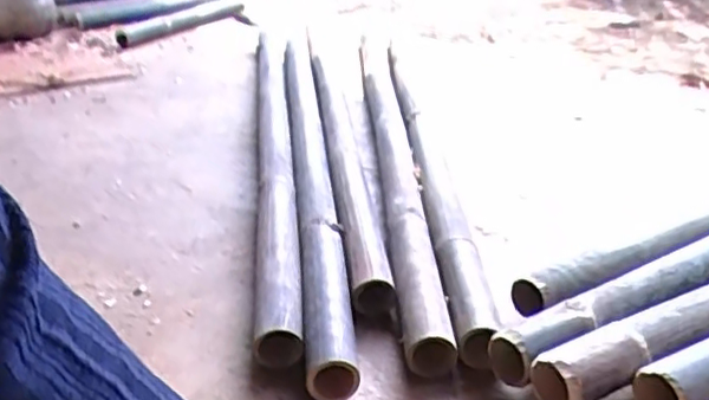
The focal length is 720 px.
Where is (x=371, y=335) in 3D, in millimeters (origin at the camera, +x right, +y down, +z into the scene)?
(21, 170, 901)

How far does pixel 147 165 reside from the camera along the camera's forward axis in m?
1.371

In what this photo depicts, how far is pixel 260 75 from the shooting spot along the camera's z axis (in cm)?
177.9

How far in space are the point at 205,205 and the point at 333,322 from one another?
0.472 meters

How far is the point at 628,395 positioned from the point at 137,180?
914 millimetres

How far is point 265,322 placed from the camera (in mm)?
850

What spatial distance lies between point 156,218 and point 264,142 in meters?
0.268

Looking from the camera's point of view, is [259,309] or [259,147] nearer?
[259,309]

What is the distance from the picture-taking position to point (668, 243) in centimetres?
98.7

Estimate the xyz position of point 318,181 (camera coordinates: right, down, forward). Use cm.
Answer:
(-6.2, -3.2, 124.2)

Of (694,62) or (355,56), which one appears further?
(694,62)

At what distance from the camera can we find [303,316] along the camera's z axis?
2.837ft

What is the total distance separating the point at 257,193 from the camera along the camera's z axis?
1220 millimetres

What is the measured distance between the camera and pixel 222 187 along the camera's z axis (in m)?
1.295

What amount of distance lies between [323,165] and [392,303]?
1.369 ft

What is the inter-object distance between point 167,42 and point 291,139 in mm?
873

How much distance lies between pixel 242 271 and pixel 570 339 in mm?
475

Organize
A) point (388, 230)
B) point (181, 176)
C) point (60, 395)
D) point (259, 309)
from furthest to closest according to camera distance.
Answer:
point (181, 176) > point (388, 230) > point (259, 309) > point (60, 395)

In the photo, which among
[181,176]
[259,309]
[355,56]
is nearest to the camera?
[259,309]

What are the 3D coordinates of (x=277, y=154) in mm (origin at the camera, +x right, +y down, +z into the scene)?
(-139, -81, 1286)

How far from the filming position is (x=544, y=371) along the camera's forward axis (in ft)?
2.323

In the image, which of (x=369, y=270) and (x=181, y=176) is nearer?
(x=369, y=270)

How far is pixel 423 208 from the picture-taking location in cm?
109.3
